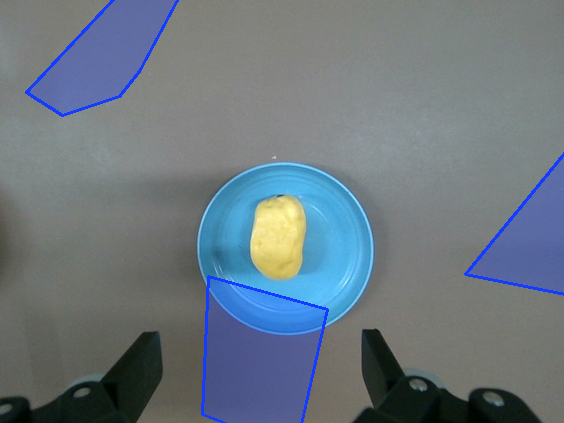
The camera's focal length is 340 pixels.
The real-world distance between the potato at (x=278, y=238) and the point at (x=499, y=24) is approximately 0.32 m.
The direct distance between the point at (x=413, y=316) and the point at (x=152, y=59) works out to 0.43 m.
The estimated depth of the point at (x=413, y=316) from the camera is 0.40 m.
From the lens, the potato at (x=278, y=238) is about 0.35 m away.
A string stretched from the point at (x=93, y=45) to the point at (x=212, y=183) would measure 0.21 m.
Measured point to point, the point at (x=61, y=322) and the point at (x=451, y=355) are 0.49 m apart.
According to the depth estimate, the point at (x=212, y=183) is 0.40 m from the camera.
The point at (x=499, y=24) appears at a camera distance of 0.35 m.
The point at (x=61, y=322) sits 0.45 m from the camera.
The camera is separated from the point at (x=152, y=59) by 0.39 m.
